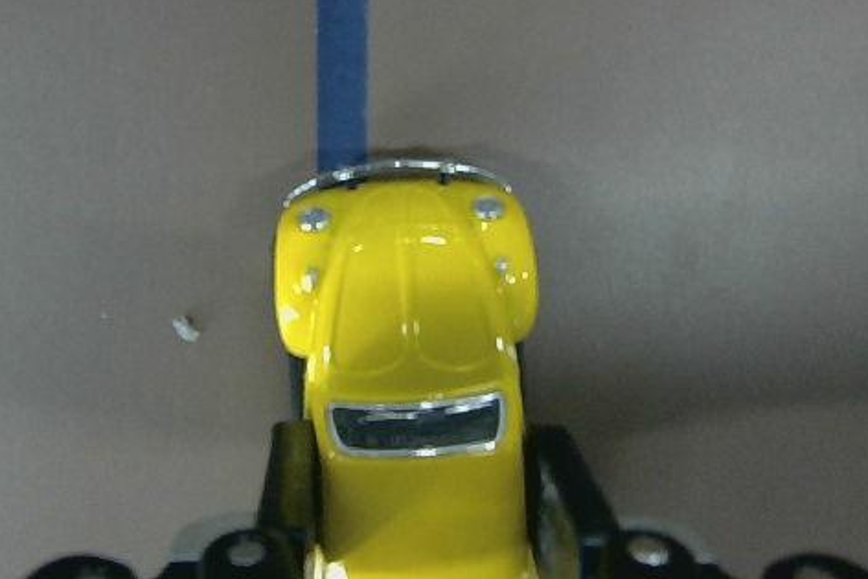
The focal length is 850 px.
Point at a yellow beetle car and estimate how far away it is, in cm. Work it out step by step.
Pixel: (405, 258)
Endpoints: (303, 386), (518, 383)
Apparent span = sqrt((518 - 303)**2 + (386 - 383)**2) = 215 px
Real span ~ 3.6 cm
Depth = focal length * real span / apparent span = 850 * 3.6 / 215 = 14.2 cm
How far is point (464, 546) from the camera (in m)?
0.113
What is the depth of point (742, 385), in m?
0.178
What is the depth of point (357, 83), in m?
0.169
